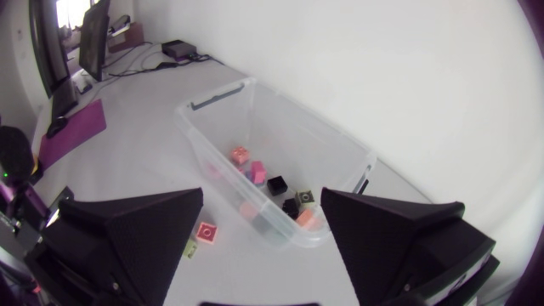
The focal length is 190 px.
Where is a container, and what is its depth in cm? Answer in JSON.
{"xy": [240, 116], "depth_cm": 40.8}
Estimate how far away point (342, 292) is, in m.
0.253
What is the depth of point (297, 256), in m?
0.306
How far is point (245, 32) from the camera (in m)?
0.662
